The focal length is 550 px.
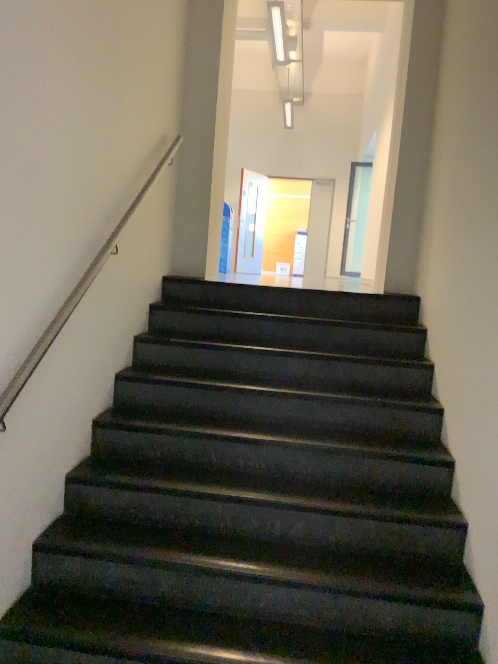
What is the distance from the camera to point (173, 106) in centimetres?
358

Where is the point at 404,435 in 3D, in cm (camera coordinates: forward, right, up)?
(264, 75, -53)

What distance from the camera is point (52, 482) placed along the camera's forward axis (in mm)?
2191

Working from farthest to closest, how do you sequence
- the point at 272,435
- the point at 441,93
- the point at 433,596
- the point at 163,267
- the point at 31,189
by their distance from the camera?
the point at 163,267, the point at 441,93, the point at 272,435, the point at 433,596, the point at 31,189

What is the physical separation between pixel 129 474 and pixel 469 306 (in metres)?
1.67

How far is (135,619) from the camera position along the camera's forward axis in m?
1.94

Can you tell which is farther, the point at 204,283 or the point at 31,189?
the point at 204,283

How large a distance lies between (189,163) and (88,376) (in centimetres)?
194

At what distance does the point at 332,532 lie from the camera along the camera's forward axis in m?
2.24

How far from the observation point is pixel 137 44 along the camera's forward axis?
8.95ft

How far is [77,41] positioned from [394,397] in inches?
84.9

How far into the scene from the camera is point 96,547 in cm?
212

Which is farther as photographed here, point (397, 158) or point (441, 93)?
point (397, 158)

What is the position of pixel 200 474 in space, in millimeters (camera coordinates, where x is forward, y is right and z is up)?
(2479, -217, -675)

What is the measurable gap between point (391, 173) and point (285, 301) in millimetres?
1236

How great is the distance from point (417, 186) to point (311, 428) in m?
1.91

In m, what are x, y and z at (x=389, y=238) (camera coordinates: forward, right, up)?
(3.92, 1.00, 0.61)

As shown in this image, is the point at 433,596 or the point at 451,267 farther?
the point at 451,267

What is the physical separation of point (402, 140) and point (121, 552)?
3.07 m

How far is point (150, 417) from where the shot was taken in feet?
8.96

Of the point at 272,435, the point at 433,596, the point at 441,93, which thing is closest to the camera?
the point at 433,596

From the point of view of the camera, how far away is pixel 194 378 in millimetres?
2963

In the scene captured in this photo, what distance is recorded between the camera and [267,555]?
2170mm
